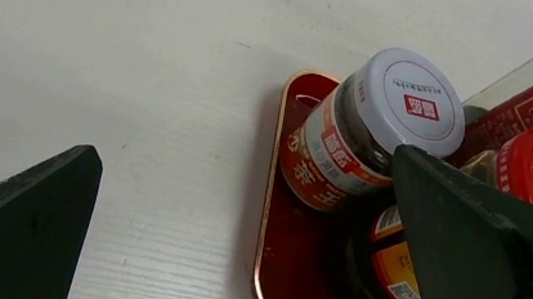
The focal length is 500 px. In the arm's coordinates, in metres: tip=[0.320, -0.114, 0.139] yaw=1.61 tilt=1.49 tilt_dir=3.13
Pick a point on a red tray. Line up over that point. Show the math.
Red tray: pixel (296, 297)
Spot straight below the gripper: (127, 266)
Error right in the picture: about 0.092 m
Error up in the picture: about -0.006 m
Picture right, in the arm's axes = (cos(yaw), sin(yaw)) = (cos(1.61), sin(1.61)) = (-0.039, 0.999)
Picture up, in the arm's axes = (-sin(yaw), cos(yaw)) = (-0.999, -0.039)
Move = error right * picture right + error up * picture up = 0.092 * (-0.039, 0.999) + (-0.006) * (-0.999, -0.039) = (0.002, 0.092) m
Target = tip + move = (0.320, -0.114) + (0.002, 0.092) = (0.322, -0.022) m
Length of the move = sqrt(0.002^2 + 0.092^2) = 0.092 m
Lined up before the move (within 0.02 m)? 0.092 >= 0.02, so no
